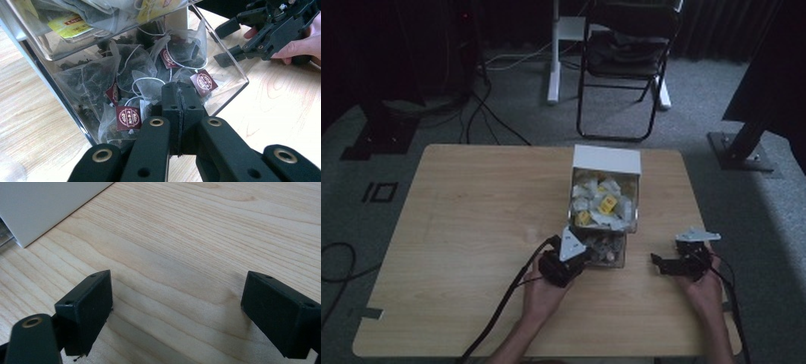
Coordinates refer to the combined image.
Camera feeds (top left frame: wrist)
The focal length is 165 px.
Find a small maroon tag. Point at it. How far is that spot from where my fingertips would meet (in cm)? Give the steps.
Where the fingertips would meet: pixel (174, 102), depth ≈ 11.4 cm
Small maroon tag: pixel (126, 116), depth ≈ 9.7 cm
Forward = object depth - fingertip depth = 9.7 - 11.4 = -1.7 cm
Right of the fingertips ≈ -2.9 cm
Down from the fingertips ≈ 0.7 cm
Total distance = √(forward² + right² + down²) = √((-1.7)² + (-2.9)² + 0.7²) = 3.4 cm
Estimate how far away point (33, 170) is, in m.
0.163
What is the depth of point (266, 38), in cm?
20.9
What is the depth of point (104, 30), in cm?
8.1
